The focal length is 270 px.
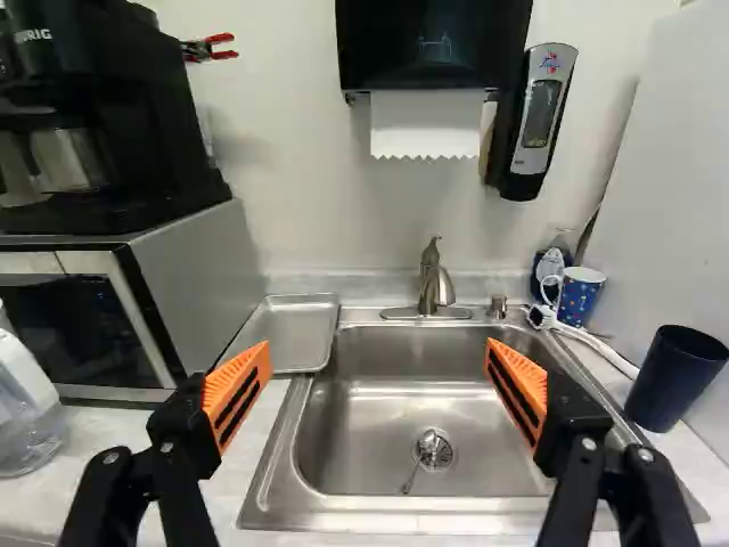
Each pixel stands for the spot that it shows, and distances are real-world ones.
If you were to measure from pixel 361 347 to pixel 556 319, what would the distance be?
19.82 inches

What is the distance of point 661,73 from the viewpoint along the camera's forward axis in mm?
499

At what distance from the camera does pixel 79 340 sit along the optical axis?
41.2 centimetres

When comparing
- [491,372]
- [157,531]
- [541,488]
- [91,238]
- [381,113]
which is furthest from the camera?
[541,488]

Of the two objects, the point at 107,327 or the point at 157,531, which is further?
the point at 107,327

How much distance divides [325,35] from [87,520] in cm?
76.6

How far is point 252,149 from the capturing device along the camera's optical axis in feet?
2.174

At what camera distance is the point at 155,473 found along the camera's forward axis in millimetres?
94

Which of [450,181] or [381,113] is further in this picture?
[450,181]

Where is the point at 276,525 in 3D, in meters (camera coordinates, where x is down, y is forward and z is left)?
(0.315, 0.347, 0.129)

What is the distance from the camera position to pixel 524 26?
0.402 m

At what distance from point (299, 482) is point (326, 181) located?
63.7 cm

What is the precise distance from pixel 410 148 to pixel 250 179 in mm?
435

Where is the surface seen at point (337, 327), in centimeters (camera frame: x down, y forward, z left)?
(11.6, 72.5, 10.1)

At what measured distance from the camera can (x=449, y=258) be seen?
2.656 ft

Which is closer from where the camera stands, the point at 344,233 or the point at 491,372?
the point at 491,372

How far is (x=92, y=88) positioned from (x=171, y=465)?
51.9 cm

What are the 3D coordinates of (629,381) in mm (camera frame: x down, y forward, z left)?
(197, 538, -514)

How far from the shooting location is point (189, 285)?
461 mm

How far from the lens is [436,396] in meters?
0.759

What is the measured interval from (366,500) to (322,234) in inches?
24.01

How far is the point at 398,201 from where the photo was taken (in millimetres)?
732

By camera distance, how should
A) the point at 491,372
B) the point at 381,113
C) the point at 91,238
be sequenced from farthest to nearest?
the point at 381,113
the point at 91,238
the point at 491,372
